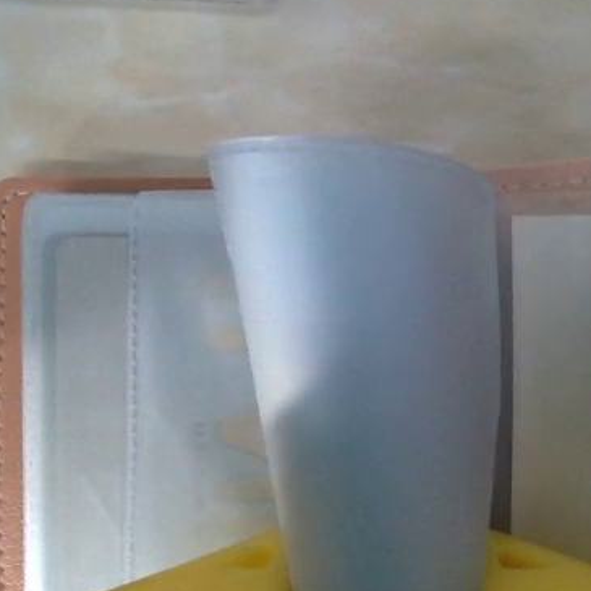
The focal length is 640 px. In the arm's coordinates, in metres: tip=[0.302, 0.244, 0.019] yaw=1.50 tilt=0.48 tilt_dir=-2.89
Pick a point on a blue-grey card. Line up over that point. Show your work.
Blue-grey card: pixel (366, 408)
Where the gripper would land: (386, 560)
Error right in the image ≈ 0.001 m
Error up in the image ≈ 0.026 m
Image right, in the arm's axes = (cos(yaw), sin(yaw)) = (cos(1.50), sin(1.50)) = (0.071, 0.997)
Image up, in the arm's axes = (-sin(yaw), cos(yaw)) = (-0.997, 0.071)
Move = error right × image right + error up × image up = 0.001 × (0.071, 0.997) + 0.026 × (-0.997, 0.071) = (-0.026, 0.003) m
Goal = tip + move = (0.302, 0.244) + (-0.026, 0.003) = (0.276, 0.247) m
Length of the move = √((-0.026)² + 0.003²) = 0.026 m
Lined up before moving (within 0.02 m)? 0.026 ≥ 0.02, so no
